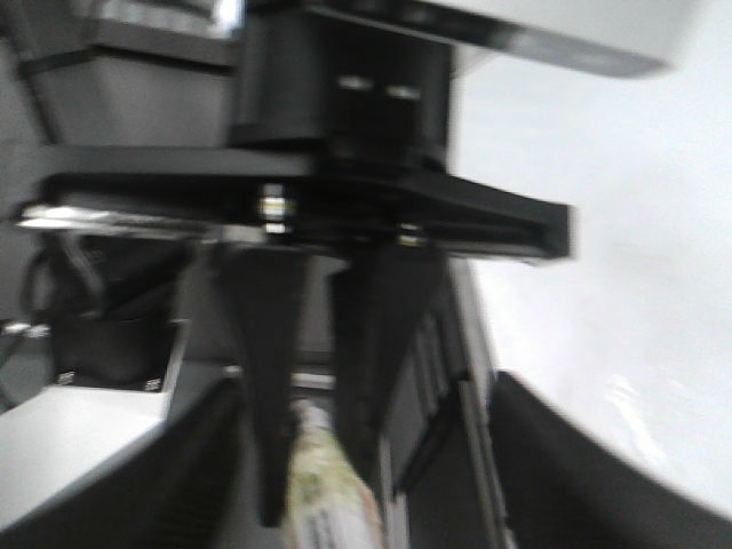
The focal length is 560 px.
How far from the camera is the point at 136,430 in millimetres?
463

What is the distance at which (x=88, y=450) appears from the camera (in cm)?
45.3

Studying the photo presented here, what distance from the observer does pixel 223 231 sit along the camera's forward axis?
137 mm

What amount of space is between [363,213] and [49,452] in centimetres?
43.1

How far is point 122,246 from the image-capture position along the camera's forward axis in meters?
0.40

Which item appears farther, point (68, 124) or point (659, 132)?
point (659, 132)

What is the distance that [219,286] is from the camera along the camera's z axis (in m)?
0.14

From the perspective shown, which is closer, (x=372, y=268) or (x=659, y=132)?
(x=372, y=268)

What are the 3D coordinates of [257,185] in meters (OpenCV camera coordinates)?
(-0.025, -0.017, 0.125)

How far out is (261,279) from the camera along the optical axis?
0.456ft

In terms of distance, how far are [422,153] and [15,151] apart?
91 millimetres

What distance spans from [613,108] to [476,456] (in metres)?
0.54

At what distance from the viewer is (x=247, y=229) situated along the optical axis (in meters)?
0.14

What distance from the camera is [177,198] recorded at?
131 mm

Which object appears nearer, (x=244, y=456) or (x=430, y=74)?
(x=244, y=456)

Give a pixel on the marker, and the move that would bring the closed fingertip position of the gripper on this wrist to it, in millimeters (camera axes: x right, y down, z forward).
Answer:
[326,493], offset (-10, 15, -3)

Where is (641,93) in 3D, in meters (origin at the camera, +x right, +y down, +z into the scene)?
(0.257, -0.161, 0.538)

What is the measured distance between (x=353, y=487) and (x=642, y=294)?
0.35m
